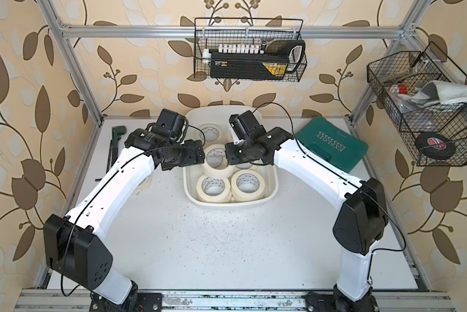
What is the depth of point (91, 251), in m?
0.412
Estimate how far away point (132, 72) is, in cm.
109.1
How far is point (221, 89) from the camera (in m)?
1.150
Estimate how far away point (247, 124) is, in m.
0.680
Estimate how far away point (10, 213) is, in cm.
73.7
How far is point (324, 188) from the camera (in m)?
0.537
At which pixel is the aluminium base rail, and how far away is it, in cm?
(48, 305), 76.9 cm
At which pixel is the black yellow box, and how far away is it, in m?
(275, 61), 0.847 m
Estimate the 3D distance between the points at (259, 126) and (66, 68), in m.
0.797
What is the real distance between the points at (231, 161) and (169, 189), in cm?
32.6
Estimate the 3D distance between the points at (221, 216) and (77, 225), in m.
0.571
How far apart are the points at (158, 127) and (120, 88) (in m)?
0.618
